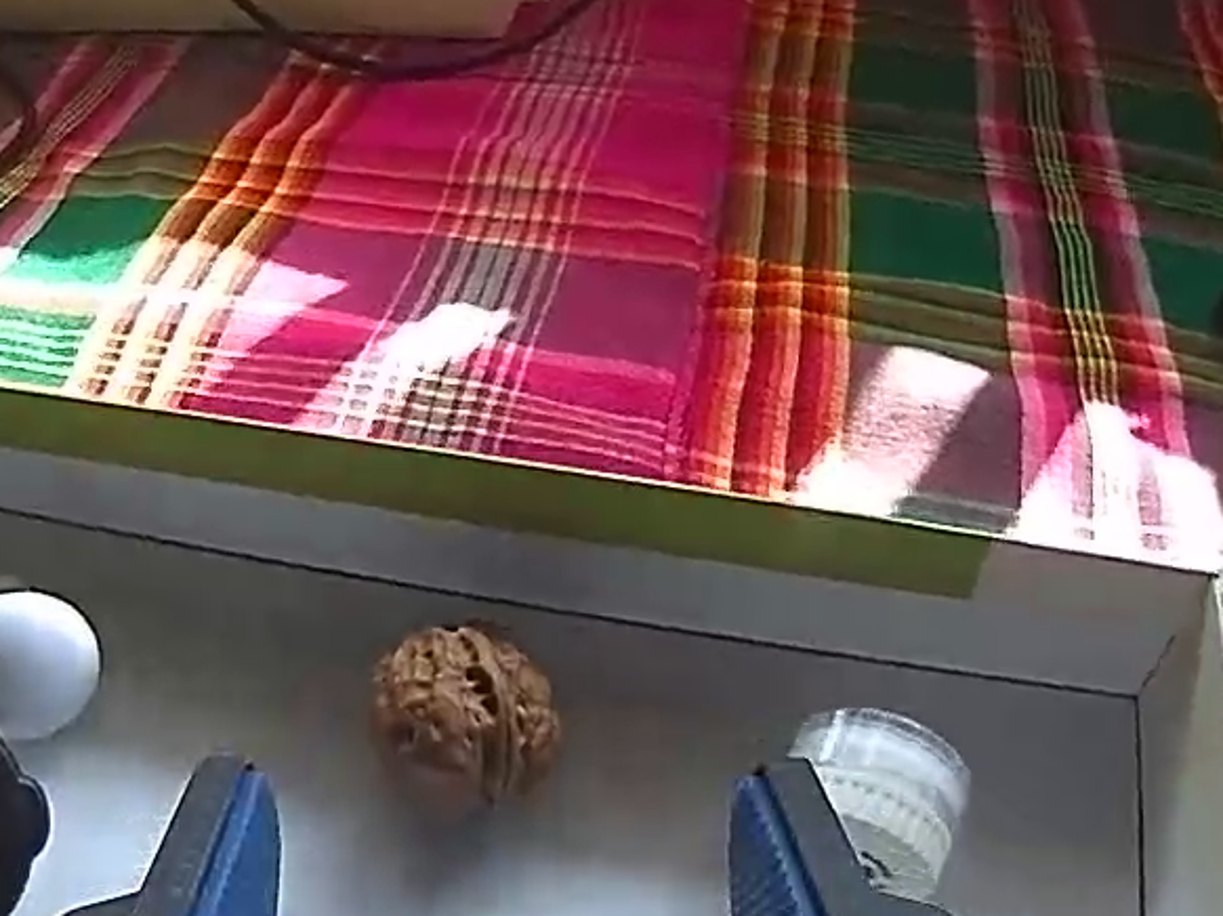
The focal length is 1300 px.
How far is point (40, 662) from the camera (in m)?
0.192
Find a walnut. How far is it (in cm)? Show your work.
Location: (459, 696)
Opposite edges: (372, 715), (555, 715)
Span in pixels = 555 - 372 = 183 px
Physical span ≈ 2.6 cm
Distance = focal length · physical span / span in pixels = 1300 · 2.6 / 183 = 18.5 cm
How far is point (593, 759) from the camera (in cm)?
19.9
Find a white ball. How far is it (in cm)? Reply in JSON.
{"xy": [15, 658], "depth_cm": 19.1}
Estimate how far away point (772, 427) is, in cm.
24.6
